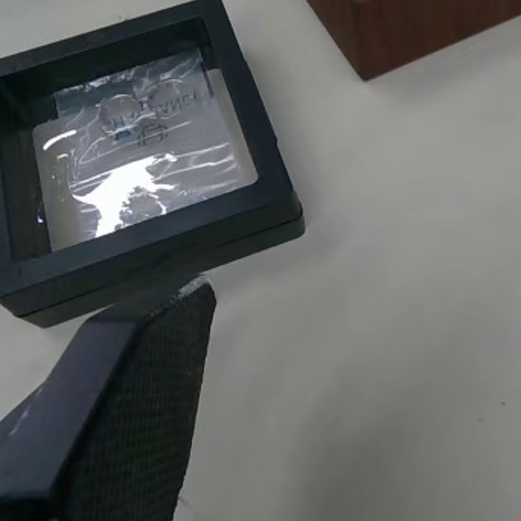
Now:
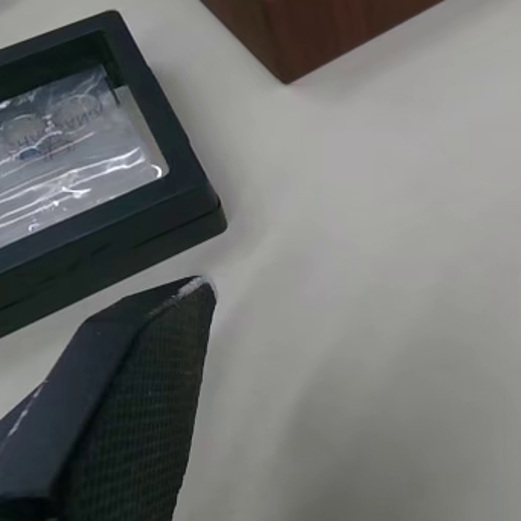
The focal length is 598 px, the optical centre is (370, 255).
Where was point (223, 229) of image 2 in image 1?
[300, 234]
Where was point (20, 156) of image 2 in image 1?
[115, 136]
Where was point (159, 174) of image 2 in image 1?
[247, 178]
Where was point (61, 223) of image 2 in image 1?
[152, 219]
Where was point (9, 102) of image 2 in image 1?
[108, 79]
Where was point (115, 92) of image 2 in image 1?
[208, 78]
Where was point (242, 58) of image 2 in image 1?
[333, 52]
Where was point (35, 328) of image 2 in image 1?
hidden
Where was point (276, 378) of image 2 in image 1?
[339, 394]
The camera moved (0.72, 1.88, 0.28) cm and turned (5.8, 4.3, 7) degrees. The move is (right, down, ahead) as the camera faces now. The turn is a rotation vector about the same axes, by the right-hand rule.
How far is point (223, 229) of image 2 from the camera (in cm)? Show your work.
Match in image 1: (300, 234)
Lens distortion: small
With the camera's turn undone = (300, 234) rotated by (-5.8, -4.3, -7) degrees = (256, 306)
Disparity in y = 306 - 229 = 77 px
Pixels from centre = 306 - 255 = 51 px
Depth = (focal length × move down - pixels from centre × move ahead) / disparity = (598 × 1.88 - 51 × 0.28) / 77 = (1124.24 - 14.28) / 77 = 1109.96 / 77 = 14.4 cm
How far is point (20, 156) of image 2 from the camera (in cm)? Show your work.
Match in image 1: (115, 136)
Lens distortion: small
With the camera's turn undone = (115, 136) rotated by (-5.8, -4.3, -7) degrees = (54, 230)
Disparity in y = 230 - 156 = 74 px
Pixels from centre = 230 - 255 = -25 px
Depth = (focal length × move down - pixels from centre × move ahead) / disparity = (598 × 1.88 - (-25) × 0.28) / 74 = (1124.24 - (-7)) / 74 = 1131.24 / 74 = 15.3 cm
